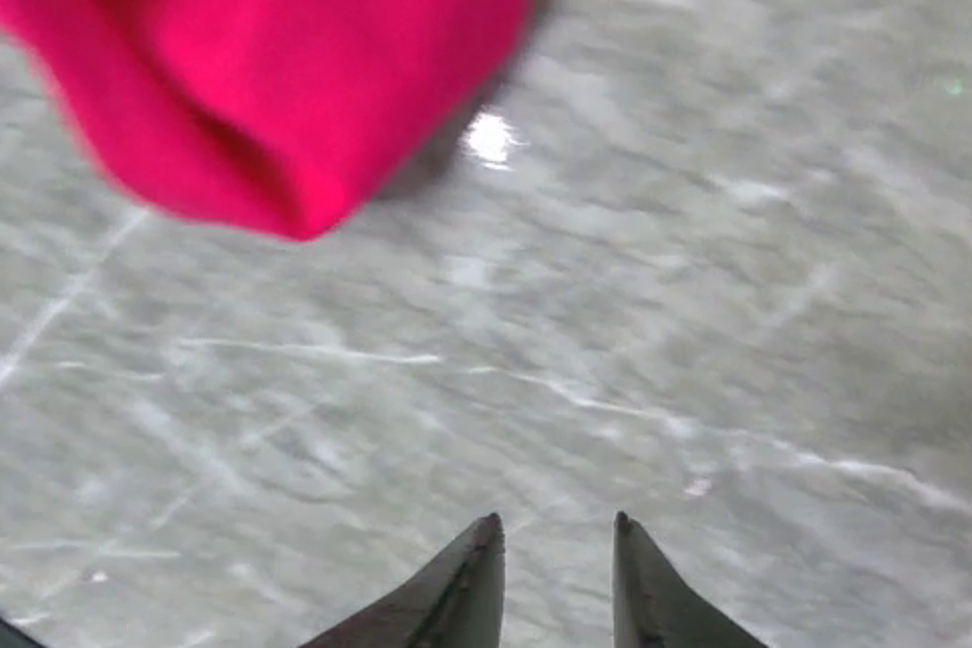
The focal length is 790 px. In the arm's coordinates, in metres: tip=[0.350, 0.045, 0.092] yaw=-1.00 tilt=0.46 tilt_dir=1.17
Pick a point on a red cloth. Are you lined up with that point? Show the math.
Red cloth: at (252, 91)
Going straight down, the gripper lands at: (645, 374)
Gap right in the image ≈ -0.080 m
Gap up in the image ≈ 0.073 m
Image right, in the arm's axes = (cos(yaw), sin(yaw)) = (cos(-1.00), sin(-1.00)) = (0.540, -0.841)
Image up, in the arm's axes = (-sin(yaw), cos(yaw)) = (0.841, 0.540)
Move = gap right * image right + gap up * image up = -0.080 * (0.540, -0.841) + 0.073 * (0.841, 0.540) = (0.018, 0.107) m
Goal = tip + move = (0.350, 0.045) + (0.018, 0.107) = (0.368, 0.152) m
Length of the move = sqrt(0.018^2 + 0.107^2) = 0.109 m
Lined up (within 0.02 m)? 0.109 >= 0.02, so no
